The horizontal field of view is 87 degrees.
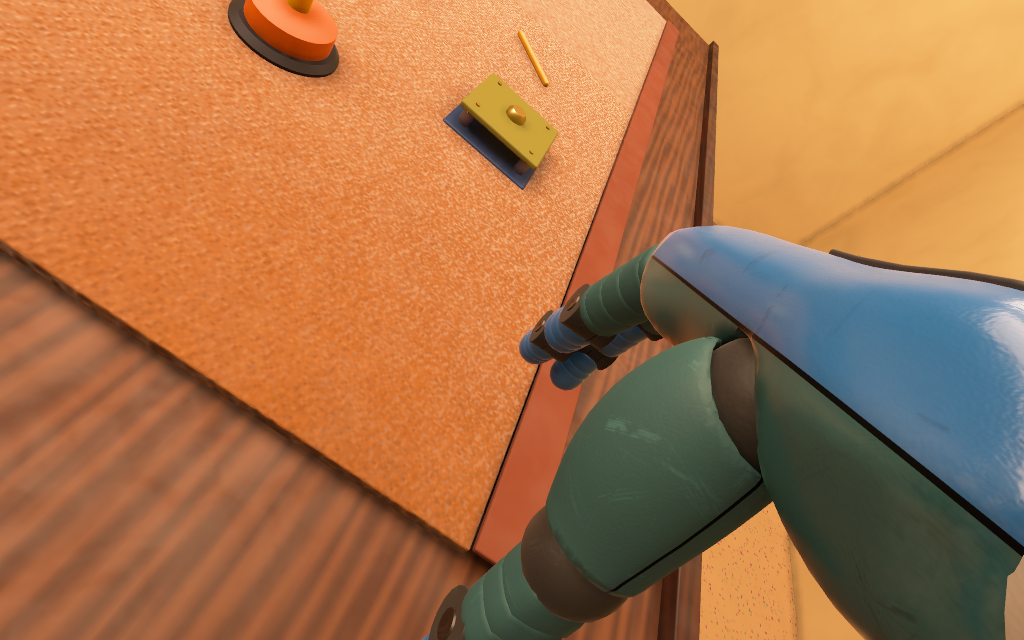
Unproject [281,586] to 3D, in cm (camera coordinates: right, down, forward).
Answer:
(-13.7, 15.8, 31.8)

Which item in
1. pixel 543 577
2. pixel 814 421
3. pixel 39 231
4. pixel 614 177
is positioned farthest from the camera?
pixel 614 177

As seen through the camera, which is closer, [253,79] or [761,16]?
[253,79]

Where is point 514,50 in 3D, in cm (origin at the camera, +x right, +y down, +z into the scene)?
(0.4, -44.4, 88.5)

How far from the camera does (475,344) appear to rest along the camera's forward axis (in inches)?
19.48

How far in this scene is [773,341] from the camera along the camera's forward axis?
0.075m

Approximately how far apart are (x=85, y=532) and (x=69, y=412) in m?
0.068

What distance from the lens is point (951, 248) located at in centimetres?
268.3

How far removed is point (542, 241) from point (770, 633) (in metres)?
2.058

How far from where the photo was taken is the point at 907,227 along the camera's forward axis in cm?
302.8

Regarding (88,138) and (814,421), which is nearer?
(814,421)

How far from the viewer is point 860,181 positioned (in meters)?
3.405

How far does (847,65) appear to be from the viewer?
3047mm

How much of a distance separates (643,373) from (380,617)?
1.073 feet

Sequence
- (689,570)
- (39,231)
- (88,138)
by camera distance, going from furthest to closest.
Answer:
(689,570) → (88,138) → (39,231)

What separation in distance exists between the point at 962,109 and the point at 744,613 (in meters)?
3.006

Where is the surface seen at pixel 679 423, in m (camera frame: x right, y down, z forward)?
(0.025, 0.016, 0.081)

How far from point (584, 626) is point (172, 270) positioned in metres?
0.403

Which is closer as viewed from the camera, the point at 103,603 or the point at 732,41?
the point at 103,603

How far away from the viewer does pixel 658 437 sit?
8.2cm

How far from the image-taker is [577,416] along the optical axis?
0.545 meters

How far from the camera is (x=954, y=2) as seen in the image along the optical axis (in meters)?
2.750

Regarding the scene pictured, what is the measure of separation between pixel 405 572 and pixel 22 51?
17.83 inches
